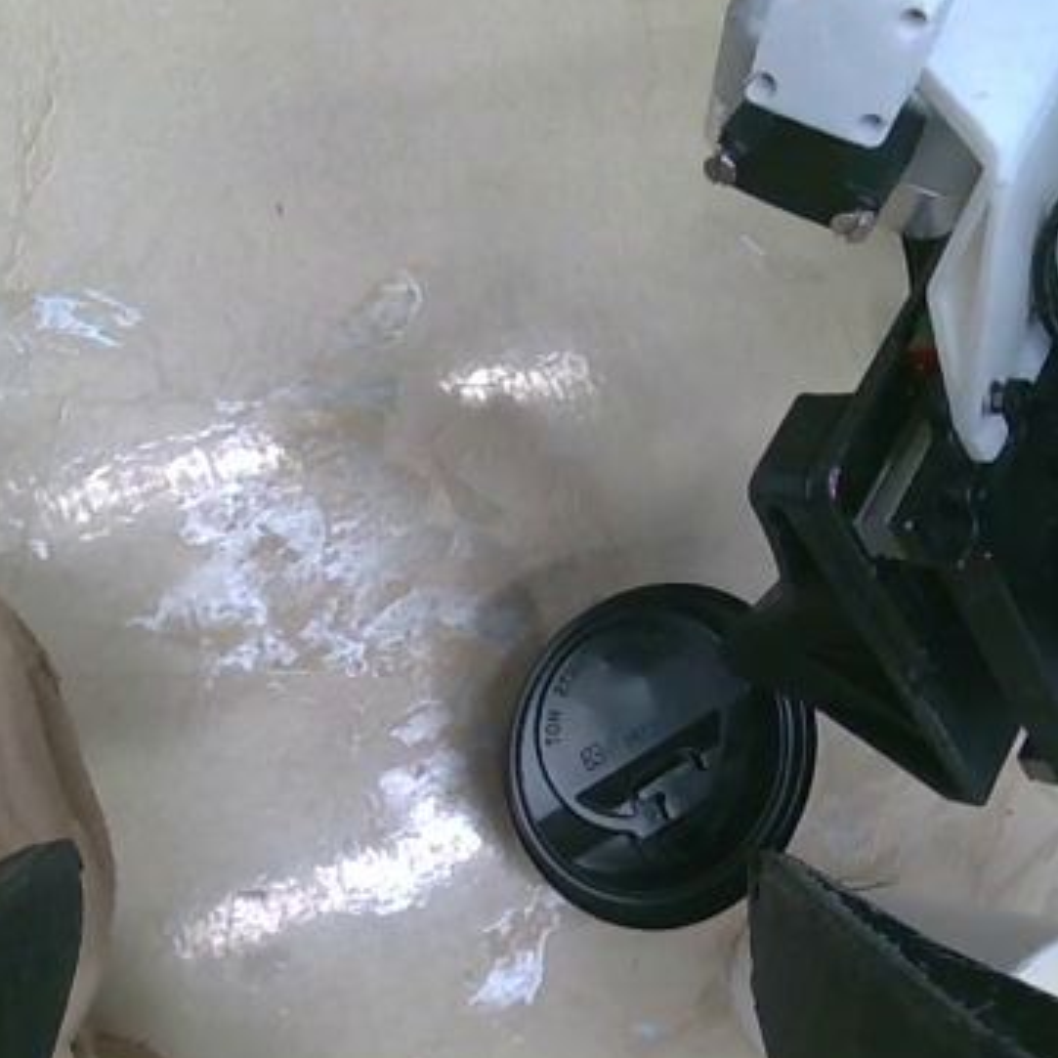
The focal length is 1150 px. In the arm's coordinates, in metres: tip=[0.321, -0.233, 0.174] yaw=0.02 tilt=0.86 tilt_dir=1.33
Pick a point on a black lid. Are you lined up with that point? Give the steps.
Black lid: pixel (660, 766)
Spot straight below the gripper: (255, 763)
Offset right in the picture ≈ 0.113 m
Offset up in the picture ≈ -0.002 m
Picture right, in the arm's axes = (cos(yaw), sin(yaw)) = (cos(0.02), sin(0.02)) = (1.000, 0.020)
Picture up, in the arm's axes = (-sin(yaw), cos(yaw)) = (-0.020, 1.000)
Move = offset right × picture right + offset up × picture up = 0.113 × (1.000, 0.020) + (-0.002) × (-0.020, 1.000) = (0.113, 0.000) m
New position = tip + move = (0.321, -0.233) + (0.113, 0.000) = (0.434, -0.233) m
Distance to move = √(0.113² + 0.000²) = 0.113 m
Lined up (within 0.02 m)? 0.113 ≥ 0.02, so no
